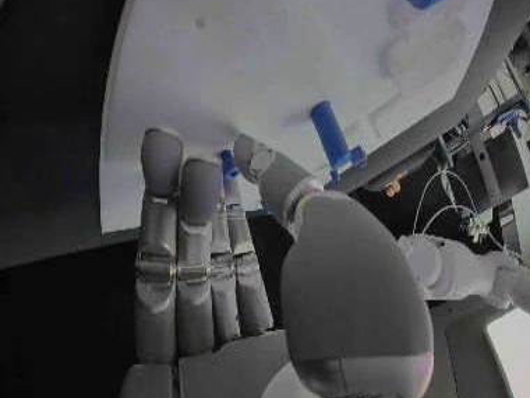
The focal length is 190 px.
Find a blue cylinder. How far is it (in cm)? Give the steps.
Pixel: (331, 134)
Edges: (318, 104), (342, 164)
Size in pixels = sqrt((342 - 318)^2 + (164 - 104)^2) = 65 px
Physical size: about 3.9 cm
Distance = focal length * physical size / size in pixels = 190 * 3.9 / 65 = 11.4 cm
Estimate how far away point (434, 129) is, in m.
0.369
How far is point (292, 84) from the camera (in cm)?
10.6
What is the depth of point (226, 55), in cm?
6.9
